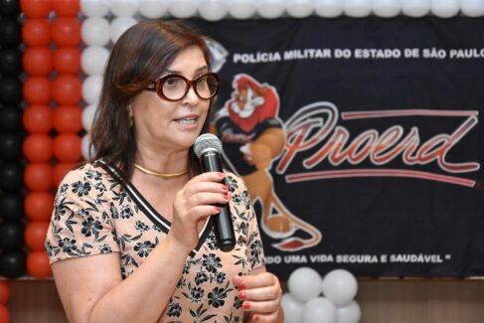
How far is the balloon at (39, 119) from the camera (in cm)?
560.0
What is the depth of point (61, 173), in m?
4.55
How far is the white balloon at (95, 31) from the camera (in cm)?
560.0
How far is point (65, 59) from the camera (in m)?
4.55
